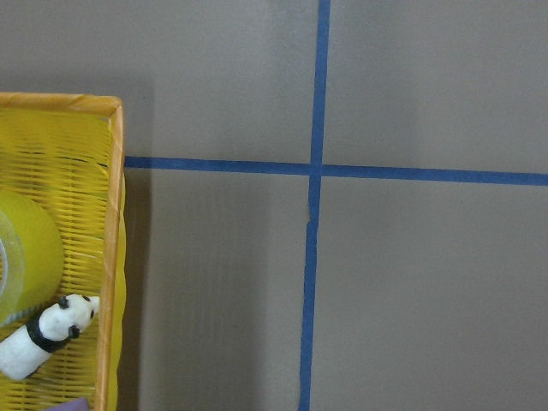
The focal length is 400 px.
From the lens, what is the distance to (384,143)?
342 mm

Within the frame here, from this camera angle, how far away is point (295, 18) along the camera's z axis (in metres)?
0.35

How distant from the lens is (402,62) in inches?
13.47

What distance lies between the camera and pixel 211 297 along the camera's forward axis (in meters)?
0.35

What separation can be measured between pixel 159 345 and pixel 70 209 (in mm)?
143

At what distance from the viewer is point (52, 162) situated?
34.7 centimetres

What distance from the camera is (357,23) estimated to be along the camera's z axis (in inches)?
13.58

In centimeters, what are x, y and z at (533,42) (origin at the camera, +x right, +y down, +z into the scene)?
(22.1, -13.9, 33.7)

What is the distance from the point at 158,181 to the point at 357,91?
19.1 centimetres

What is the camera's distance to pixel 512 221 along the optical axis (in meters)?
0.34

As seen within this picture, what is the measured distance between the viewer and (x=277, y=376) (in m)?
0.34

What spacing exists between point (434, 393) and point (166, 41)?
38.6 cm

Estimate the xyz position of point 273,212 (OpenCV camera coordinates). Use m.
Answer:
(-0.001, 0.007, 0.346)

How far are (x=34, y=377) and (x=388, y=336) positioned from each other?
1.017ft

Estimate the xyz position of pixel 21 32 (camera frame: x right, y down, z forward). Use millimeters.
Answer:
(-232, -157, 361)

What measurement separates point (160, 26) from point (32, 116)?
134mm

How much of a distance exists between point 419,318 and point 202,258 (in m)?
0.20

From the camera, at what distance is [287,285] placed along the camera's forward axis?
345 millimetres
